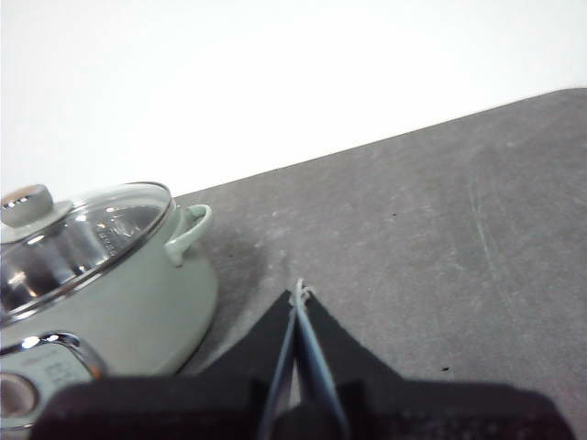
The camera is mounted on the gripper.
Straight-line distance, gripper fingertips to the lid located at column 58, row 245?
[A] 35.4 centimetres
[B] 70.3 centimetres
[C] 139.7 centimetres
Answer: A
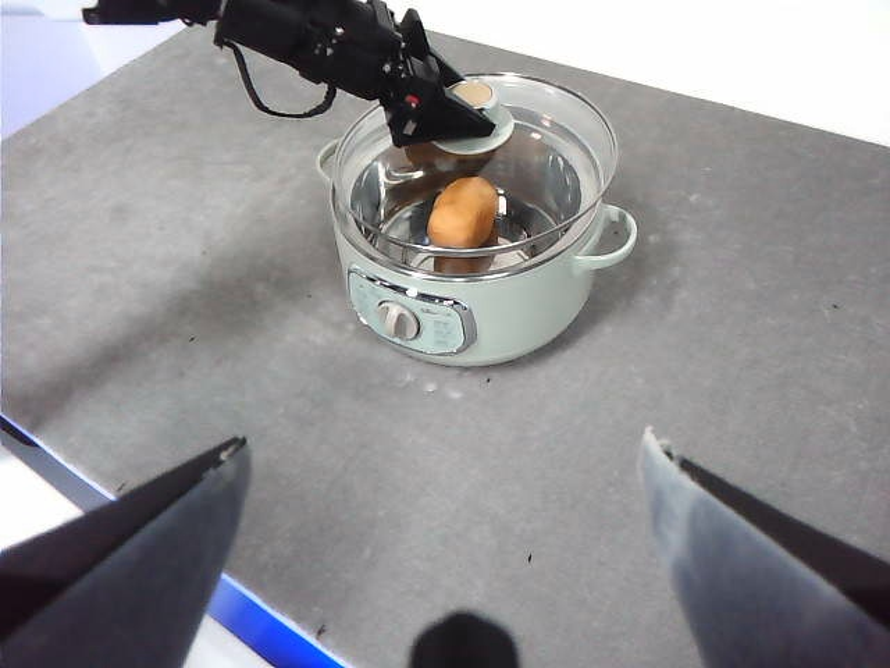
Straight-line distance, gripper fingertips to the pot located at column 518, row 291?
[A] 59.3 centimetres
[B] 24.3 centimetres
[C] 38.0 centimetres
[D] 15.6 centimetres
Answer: C
